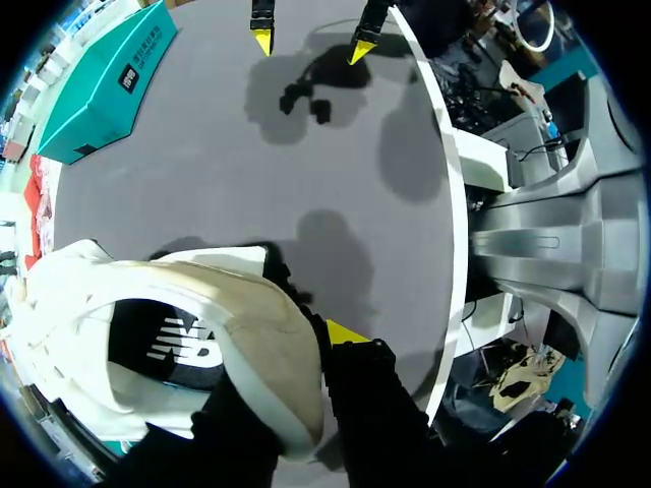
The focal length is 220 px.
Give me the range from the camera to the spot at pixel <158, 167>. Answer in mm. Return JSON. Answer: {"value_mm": 279}
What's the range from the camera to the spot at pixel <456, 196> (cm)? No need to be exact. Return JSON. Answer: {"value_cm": 34}
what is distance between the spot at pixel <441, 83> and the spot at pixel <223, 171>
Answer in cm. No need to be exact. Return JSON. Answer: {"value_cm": 174}
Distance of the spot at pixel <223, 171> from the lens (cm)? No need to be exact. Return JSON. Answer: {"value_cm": 29}
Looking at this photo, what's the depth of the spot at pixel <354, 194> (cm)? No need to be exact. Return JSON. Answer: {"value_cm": 31}
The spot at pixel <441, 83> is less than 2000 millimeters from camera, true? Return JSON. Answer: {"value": true}
